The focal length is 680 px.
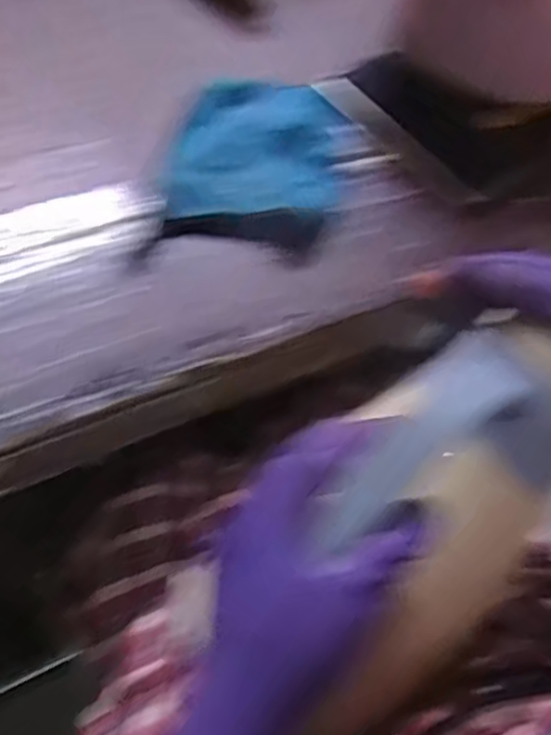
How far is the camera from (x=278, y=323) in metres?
0.45

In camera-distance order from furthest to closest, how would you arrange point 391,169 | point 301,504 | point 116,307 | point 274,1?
point 274,1 → point 391,169 → point 116,307 → point 301,504

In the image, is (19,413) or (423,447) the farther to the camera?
(19,413)

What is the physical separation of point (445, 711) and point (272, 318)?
0.25m

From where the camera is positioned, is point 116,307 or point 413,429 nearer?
point 413,429

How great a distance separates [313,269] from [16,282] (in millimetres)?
196

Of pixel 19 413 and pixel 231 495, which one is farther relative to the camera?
pixel 231 495

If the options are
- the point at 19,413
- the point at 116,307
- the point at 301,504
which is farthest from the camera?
the point at 116,307

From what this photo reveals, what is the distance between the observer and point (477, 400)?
31.9 centimetres

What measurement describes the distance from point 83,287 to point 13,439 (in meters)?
0.11

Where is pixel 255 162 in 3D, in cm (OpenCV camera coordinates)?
(-1.5, -15.0, 50.5)

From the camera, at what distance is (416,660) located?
383mm

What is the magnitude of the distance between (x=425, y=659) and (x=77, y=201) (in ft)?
1.23

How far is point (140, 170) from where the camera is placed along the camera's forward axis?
49.4 cm

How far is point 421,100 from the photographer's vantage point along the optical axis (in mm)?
561

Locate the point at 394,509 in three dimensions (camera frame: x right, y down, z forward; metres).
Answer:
(0.051, 0.061, 0.289)

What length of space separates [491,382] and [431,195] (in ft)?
0.81

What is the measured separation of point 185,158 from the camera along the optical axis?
1.649 ft

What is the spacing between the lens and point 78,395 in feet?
1.32

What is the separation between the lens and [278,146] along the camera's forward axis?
20.28 inches

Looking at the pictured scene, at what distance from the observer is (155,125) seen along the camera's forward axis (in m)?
0.52

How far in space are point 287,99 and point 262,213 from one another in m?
0.13

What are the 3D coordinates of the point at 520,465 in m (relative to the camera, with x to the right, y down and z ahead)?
(0.120, 0.048, 0.329)
